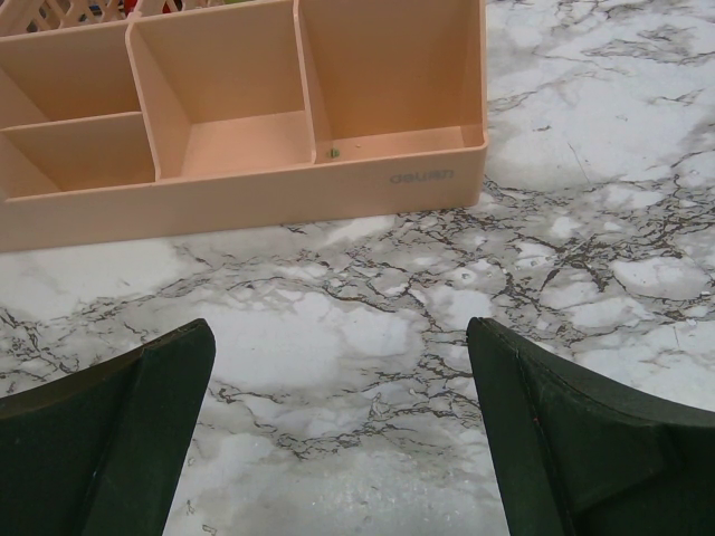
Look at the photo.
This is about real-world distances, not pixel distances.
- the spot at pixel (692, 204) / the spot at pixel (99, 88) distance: 32 cm.
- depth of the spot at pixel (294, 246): 24 cm.
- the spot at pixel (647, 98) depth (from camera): 26 cm.
